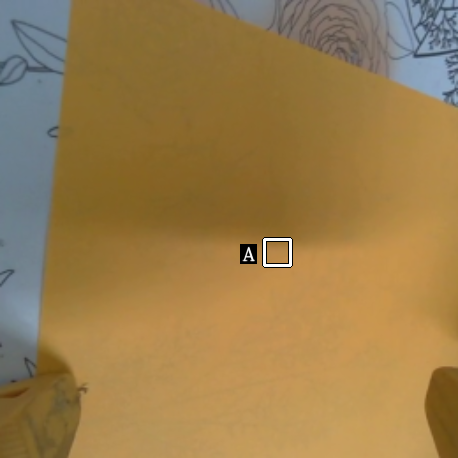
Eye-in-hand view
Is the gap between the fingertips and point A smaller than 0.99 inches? no
